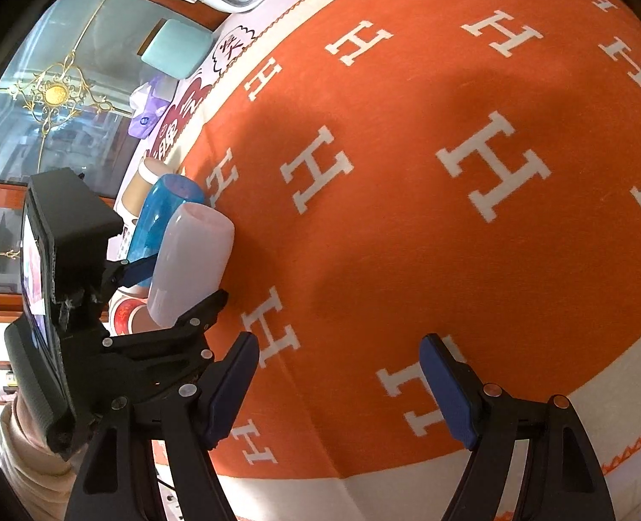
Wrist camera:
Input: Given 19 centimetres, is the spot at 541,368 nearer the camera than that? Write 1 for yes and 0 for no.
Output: 1
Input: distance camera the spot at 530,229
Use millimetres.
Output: 91 millimetres
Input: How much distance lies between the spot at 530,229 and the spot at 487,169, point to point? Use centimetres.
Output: 3.7 centimetres
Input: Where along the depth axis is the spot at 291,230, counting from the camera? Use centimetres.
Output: 17.3 centimetres
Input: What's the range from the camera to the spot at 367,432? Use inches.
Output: 5.1 inches
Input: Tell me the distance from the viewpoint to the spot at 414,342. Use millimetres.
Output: 121 millimetres
